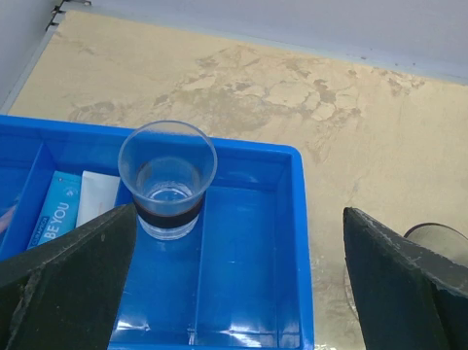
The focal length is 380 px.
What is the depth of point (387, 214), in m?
0.466
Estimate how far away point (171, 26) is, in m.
0.583
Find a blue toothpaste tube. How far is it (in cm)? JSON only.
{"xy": [59, 210], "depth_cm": 37.0}
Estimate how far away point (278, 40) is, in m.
0.615
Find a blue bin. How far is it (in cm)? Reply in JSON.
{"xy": [219, 295], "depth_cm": 37.6}
